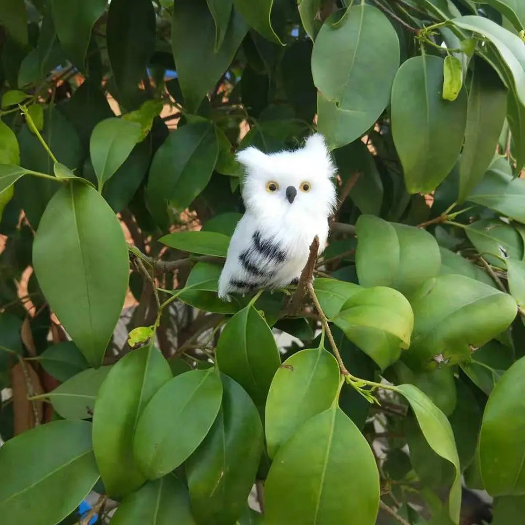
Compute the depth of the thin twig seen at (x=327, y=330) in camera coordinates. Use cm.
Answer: 36.7 centimetres
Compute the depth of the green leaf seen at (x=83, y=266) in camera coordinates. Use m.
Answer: 0.382 metres
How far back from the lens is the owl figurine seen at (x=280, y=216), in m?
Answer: 0.394 metres
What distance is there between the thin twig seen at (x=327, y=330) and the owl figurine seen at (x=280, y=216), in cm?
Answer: 6.5 centimetres
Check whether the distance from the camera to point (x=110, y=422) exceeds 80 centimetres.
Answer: nope
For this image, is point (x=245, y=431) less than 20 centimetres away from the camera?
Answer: nope
